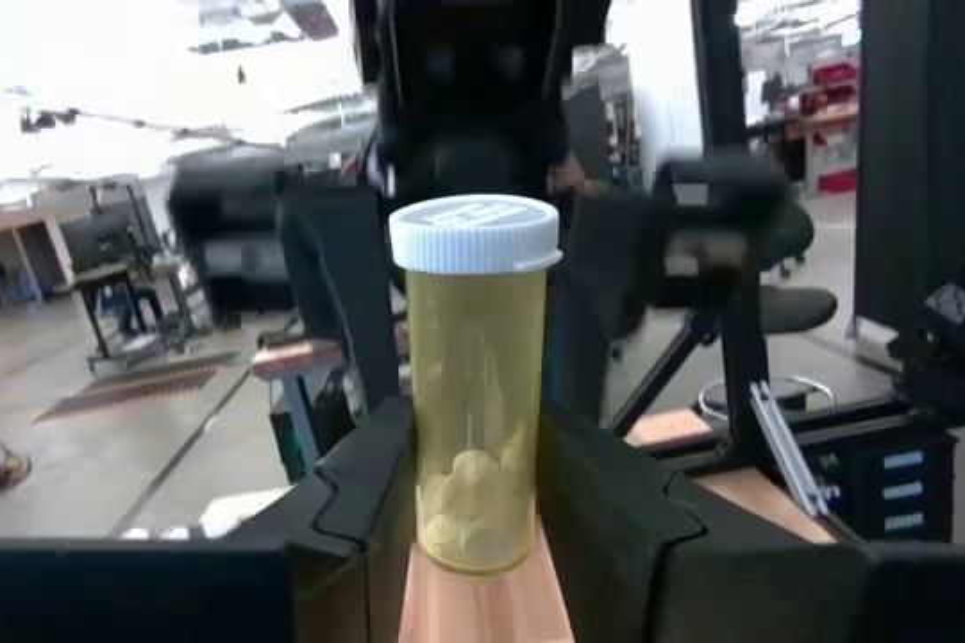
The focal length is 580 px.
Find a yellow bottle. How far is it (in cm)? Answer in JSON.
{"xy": [476, 252], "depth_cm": 8.7}
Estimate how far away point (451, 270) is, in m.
0.088
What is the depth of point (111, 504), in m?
2.814
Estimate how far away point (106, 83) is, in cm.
488.3
